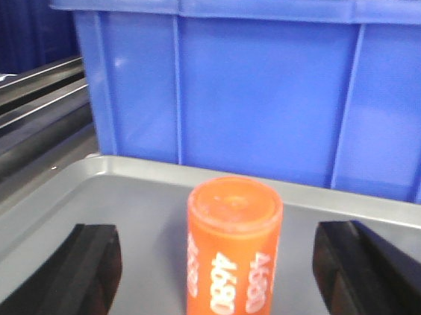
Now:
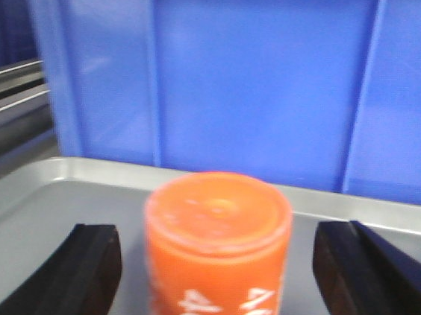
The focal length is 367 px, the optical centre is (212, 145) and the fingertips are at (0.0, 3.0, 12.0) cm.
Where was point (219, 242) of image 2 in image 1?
[236, 224]
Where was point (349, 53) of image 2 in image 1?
[335, 75]
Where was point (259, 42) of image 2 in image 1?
[262, 67]
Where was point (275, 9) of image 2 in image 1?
[275, 42]
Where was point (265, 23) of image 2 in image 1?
[267, 52]
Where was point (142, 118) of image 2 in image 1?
[168, 124]
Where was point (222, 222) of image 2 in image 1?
[237, 212]
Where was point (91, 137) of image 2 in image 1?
[125, 138]
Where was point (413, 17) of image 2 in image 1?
[385, 49]
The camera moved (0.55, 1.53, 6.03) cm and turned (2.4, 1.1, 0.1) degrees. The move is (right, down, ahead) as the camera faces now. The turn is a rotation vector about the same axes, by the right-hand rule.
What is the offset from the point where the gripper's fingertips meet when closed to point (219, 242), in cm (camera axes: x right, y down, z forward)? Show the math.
In image 1: (236, 224)
Lens distortion: small
Corrected for the turn = (236, 224) rotated by (-2.4, -1.1, -0.1) degrees = (229, 240)
Shift in x = 229 - 219 = 10 px
Pixels from centre = 229 - 212 = 17 px
Depth = (focal length · move right - pixels from centre · move ahead) / shift = (367 · 0.55 - 17 · 6.03) / 10 = (201.85 - 102.51) / 10 = 99.34 / 10 = 9.9 cm
Right of the camera = (x - centre x) · depth / focal length = (219 - 212) · 9.9 / 367 = 0.2 cm
Down from the camera = (y - centre y) · depth / focal length = (242 - 145) · 9.9 / 367 = 2.6 cm
From the fingertips = (right, down, depth) - fingertips = (0.2, 2.6, 9.9) - (0.0, 3.0, 12.0) = (0.2, -0.4, -2.1) cm
Between the fingers? maybe
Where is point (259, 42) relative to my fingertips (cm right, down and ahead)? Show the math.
In image 1: (262, 67)
Lens distortion: small
Corrected for the turn = (262, 67) rotated by (-2.4, -1.1, -0.1) degrees = (254, 83)
Shift in y = 83 - 42 = 41 px
Pixels from centre = 83 - 145 = -62 px
Depth = (focal length · move down - pixels from centre · move ahead) / shift = (367 · 1.53 - (-62) · 6.03) / 41 = (561.51 - (-373.86)) / 41 = 935.37 / 41 = 22.8 cm
Right of the camera = (x - centre x) · depth / focal length = (259 - 212) · 22.8 / 367 = 2.9 cm
Down from the camera = (y - centre y) · depth / focal length = (42 - 145) · 22.8 / 367 = -6.4 cm
From the fingertips = (right, down, depth) - fingertips = (2.9, -6.4, 22.8) - (0.0, 3.0, 12.0) = (2.9, -9.4, 10.8) cm
Between the fingers? no
